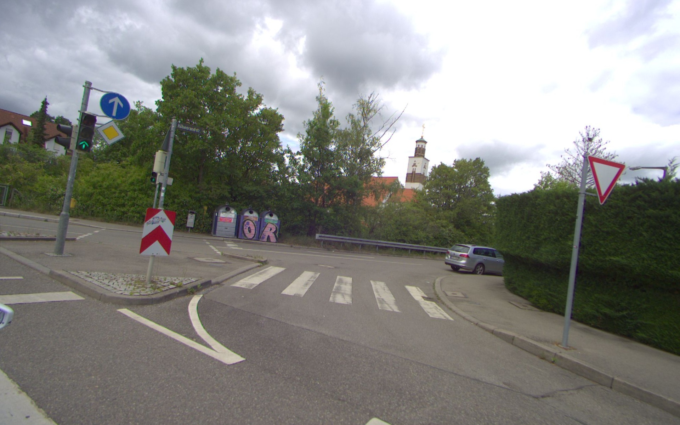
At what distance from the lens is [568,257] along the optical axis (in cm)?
791

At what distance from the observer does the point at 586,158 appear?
5.80m

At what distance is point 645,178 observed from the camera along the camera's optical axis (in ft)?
20.6

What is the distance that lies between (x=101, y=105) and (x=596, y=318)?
11.7 meters

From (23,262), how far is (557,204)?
11.4 m

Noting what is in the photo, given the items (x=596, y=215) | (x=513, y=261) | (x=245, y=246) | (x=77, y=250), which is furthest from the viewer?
(x=245, y=246)

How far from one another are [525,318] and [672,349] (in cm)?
239

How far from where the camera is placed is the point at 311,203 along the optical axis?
21231mm

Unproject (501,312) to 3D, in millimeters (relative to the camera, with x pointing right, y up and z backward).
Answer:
(3790, -2053, -8271)

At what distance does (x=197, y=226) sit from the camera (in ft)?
62.7

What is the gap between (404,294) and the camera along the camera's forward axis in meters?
9.45

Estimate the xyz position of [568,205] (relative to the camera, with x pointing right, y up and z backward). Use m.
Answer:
(5.25, 0.37, -8.06)

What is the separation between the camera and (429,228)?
84.8 feet

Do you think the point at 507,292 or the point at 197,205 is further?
the point at 197,205

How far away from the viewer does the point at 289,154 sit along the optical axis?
66.4ft

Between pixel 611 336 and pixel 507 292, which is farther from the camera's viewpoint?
pixel 507 292

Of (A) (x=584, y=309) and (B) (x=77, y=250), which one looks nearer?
(A) (x=584, y=309)

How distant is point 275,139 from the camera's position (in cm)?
2133

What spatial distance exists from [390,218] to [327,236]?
7.28 m

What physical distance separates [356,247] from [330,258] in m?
5.46

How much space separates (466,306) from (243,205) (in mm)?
15553

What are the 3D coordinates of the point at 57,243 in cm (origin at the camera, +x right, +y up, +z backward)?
(-756, -56, -930)

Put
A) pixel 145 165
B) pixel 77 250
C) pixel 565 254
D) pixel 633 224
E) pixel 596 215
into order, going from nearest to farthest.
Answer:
1. pixel 633 224
2. pixel 596 215
3. pixel 565 254
4. pixel 77 250
5. pixel 145 165
